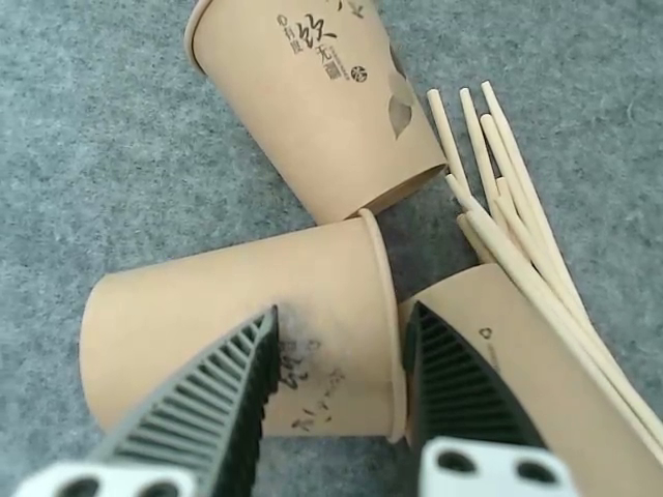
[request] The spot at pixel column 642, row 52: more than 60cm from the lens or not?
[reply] No.
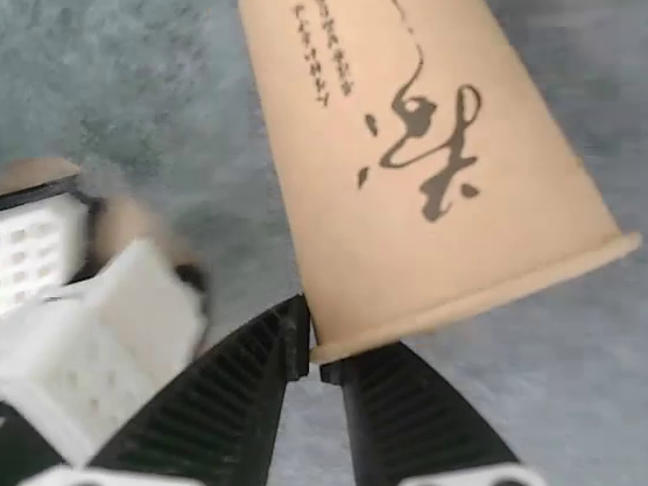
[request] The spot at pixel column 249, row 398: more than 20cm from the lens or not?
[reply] No.
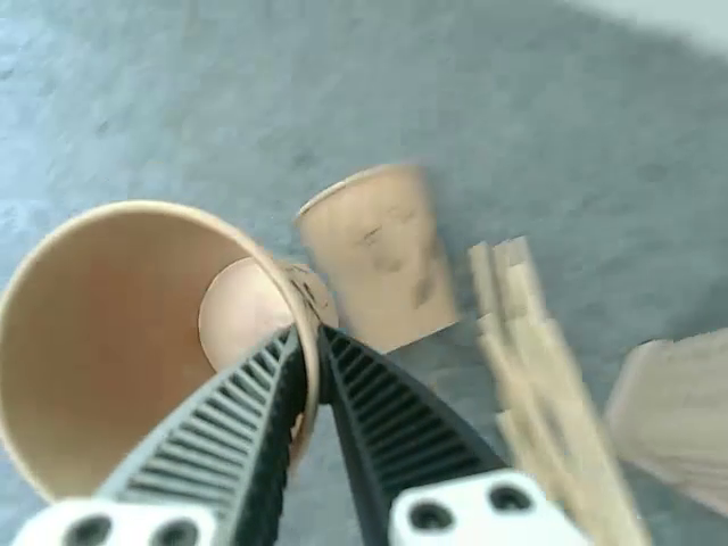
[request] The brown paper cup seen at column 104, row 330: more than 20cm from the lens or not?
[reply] No.
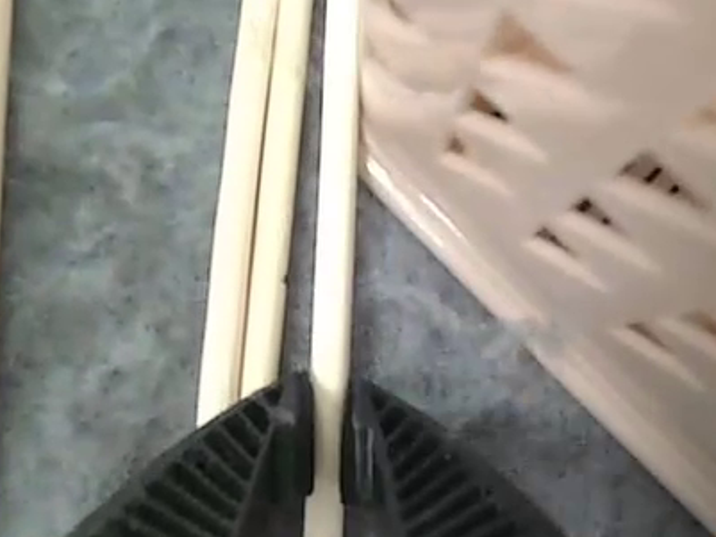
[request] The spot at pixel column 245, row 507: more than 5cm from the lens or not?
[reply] Yes.
